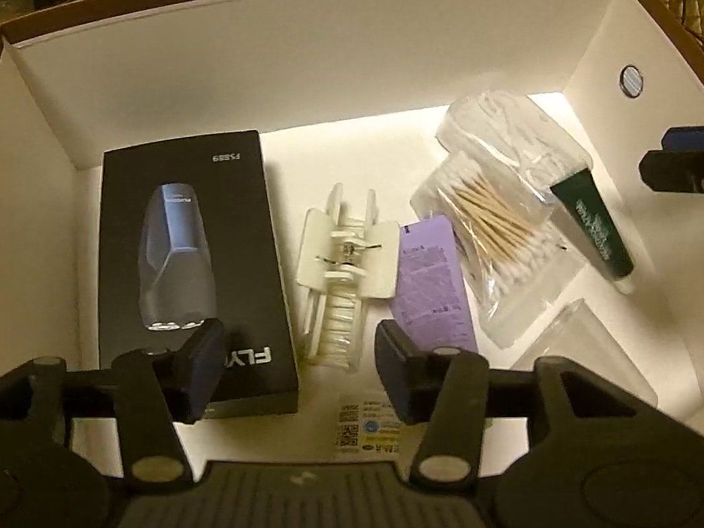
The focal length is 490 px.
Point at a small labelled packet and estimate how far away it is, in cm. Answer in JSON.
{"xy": [365, 422], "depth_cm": 19.4}
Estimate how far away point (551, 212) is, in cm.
24.8
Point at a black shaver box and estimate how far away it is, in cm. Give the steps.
Pixel: (192, 265)
Edge pixels: (97, 293), (279, 269)
Apparent span = √((279 − 97)² + (293 − 269)²) = 184 px
Physical span ≈ 7.8 cm
Distance = focal length × physical span / apparent span = 490 × 7.8 / 184 = 20.8 cm
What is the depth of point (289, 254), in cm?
25.1
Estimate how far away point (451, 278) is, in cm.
22.7
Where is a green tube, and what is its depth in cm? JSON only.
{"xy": [591, 223], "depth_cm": 23.5}
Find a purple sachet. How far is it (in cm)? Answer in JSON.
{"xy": [432, 279], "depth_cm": 22.9}
